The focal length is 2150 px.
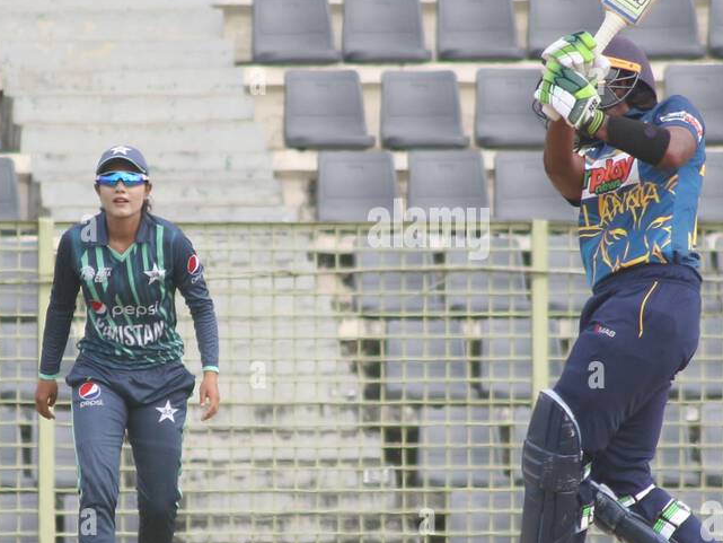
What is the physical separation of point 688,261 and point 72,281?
3.49 metres

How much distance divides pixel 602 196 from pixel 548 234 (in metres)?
4.88

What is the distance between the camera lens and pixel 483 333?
11671mm

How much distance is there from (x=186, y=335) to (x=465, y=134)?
10.6 ft

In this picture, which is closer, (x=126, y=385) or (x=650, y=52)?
(x=126, y=385)

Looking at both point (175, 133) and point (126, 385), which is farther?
point (175, 133)

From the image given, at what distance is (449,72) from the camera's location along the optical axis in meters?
15.0

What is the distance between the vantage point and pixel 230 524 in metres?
11.8

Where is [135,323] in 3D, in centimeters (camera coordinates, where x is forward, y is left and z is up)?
(939, 98, -23)

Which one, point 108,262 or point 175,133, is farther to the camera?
point 175,133

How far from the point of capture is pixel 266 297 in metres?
12.3

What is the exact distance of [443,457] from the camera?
11651mm

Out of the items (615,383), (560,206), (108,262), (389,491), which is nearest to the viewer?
(615,383)

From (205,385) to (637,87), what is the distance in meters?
3.20

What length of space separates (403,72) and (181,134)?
161 cm

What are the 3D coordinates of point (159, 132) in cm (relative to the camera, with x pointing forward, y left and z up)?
(1498, 140, 96)

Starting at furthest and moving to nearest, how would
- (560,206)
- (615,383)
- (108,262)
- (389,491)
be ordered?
(560,206) > (389,491) > (108,262) > (615,383)

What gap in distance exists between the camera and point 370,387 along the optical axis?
11743mm

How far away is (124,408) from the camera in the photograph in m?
9.42

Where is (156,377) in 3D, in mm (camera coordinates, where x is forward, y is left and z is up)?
(9398, 896, -463)

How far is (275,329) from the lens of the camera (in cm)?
1178

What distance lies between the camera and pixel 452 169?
14.4m

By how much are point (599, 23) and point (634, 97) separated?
28.3ft
